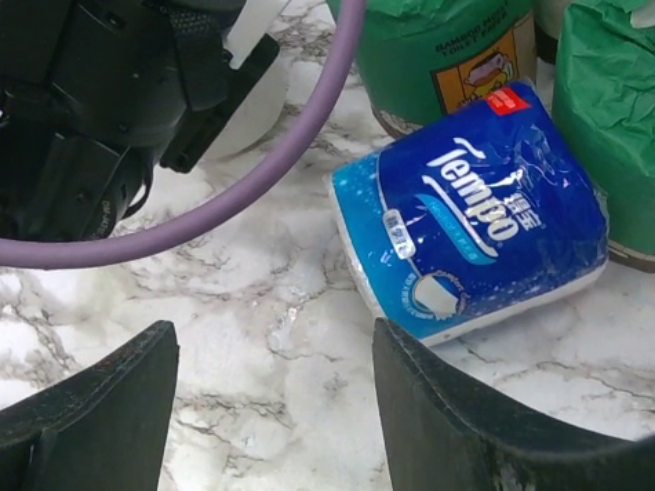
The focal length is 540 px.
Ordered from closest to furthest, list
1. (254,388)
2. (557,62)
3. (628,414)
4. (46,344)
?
(557,62) < (628,414) < (254,388) < (46,344)

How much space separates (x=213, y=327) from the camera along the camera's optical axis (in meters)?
0.40

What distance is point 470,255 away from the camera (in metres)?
0.25

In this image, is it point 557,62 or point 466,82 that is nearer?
point 557,62

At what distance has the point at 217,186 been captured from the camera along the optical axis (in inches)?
17.49

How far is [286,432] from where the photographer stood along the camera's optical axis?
34.7 centimetres

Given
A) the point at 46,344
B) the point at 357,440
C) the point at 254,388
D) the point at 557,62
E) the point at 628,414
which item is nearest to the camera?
the point at 557,62

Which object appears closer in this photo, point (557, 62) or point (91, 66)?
point (91, 66)

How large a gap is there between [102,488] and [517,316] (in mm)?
278

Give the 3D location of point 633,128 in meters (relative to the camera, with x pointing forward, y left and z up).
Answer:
(0.220, -0.120, 0.046)

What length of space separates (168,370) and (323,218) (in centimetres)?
26.9

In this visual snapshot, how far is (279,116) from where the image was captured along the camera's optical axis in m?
0.45

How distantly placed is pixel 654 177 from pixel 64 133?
21.6cm

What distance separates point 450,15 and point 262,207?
20.3 cm

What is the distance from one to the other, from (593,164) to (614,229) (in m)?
0.05

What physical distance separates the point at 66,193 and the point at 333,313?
209 millimetres

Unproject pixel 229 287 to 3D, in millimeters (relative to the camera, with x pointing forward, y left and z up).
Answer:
(404, 74, -32)

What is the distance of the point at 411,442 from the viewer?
0.326 feet

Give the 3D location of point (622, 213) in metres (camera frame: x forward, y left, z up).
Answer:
(0.249, -0.132, 0.014)

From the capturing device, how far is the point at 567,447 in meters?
0.06

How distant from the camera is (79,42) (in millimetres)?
158

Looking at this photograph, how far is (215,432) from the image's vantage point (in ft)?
1.20

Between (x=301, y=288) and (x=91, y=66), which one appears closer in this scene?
(x=91, y=66)
